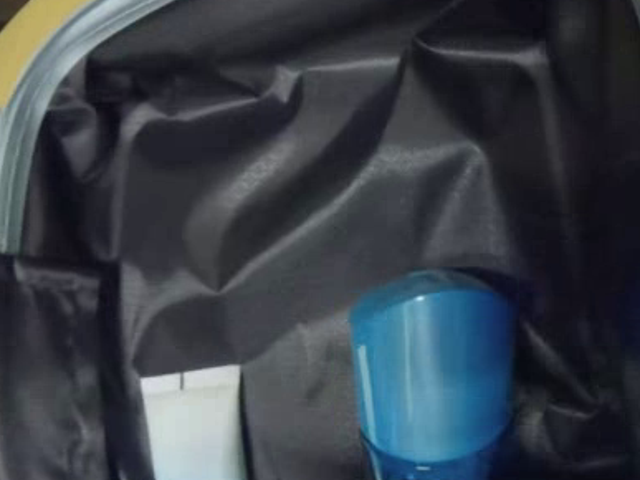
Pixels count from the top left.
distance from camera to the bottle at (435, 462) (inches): 4.7
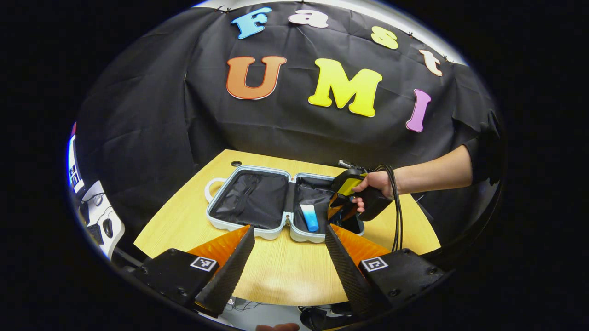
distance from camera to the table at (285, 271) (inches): 11.1
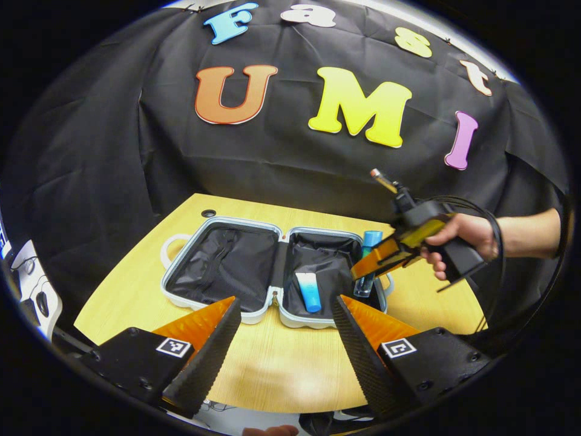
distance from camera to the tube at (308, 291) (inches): 15.7
